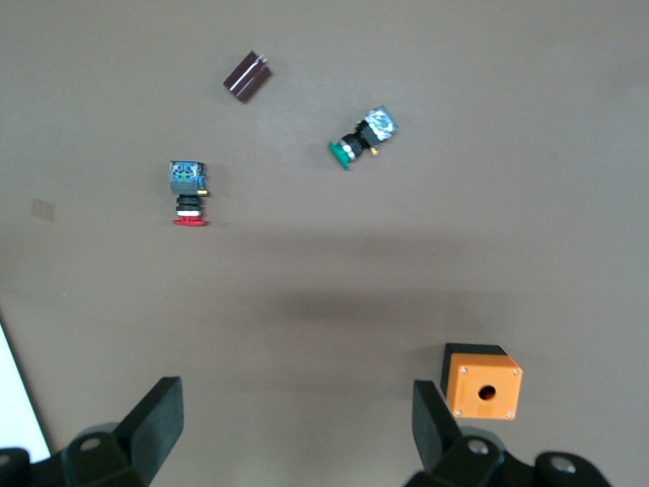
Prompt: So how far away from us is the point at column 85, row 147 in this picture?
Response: 49.1 cm

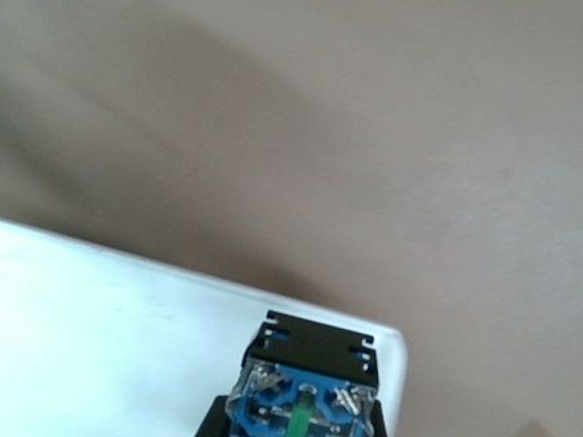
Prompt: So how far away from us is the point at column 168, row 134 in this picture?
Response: 40.9 cm

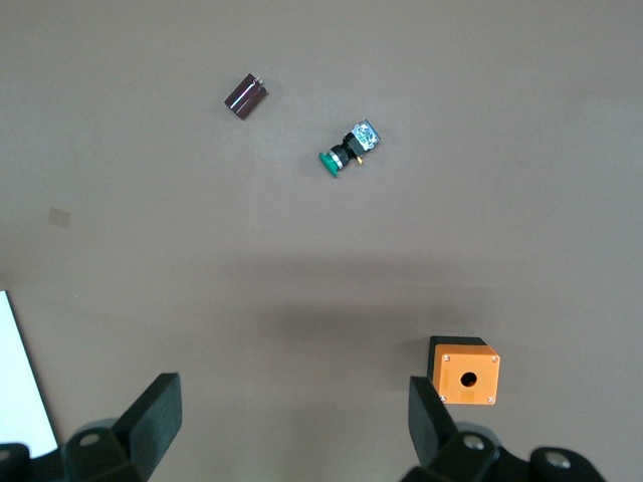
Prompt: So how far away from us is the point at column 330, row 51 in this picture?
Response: 51.4 cm

